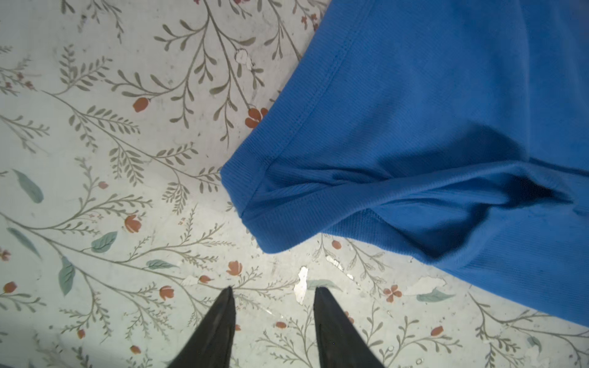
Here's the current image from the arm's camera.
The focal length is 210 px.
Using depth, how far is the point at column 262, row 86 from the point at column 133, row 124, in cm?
~9.1 centimetres
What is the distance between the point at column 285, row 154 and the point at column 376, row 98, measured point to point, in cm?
~7.1 centimetres
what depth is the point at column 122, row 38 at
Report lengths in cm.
~13.2 centimetres
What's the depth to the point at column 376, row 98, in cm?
~14.0 centimetres
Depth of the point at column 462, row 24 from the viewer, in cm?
~13.2 centimetres
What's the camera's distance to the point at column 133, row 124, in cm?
~14.1 centimetres
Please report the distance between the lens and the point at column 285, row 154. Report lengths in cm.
~14.5 centimetres
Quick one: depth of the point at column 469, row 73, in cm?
~13.7 centimetres
